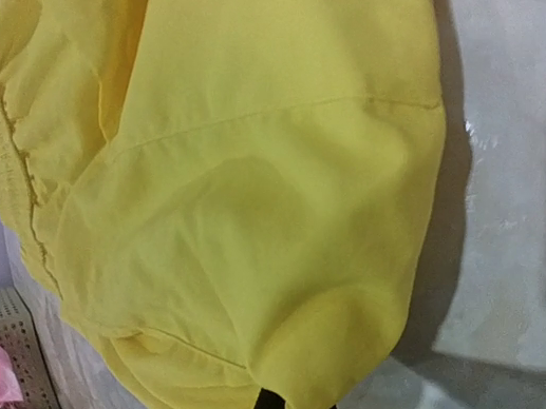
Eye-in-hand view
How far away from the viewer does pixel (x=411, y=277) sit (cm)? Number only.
8.0

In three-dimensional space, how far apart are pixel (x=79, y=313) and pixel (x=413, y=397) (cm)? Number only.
17.4

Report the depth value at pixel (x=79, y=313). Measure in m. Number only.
0.179

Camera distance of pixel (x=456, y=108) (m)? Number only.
0.080

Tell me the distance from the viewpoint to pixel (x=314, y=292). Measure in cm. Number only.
7.9

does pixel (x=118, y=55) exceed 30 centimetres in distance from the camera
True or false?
False.

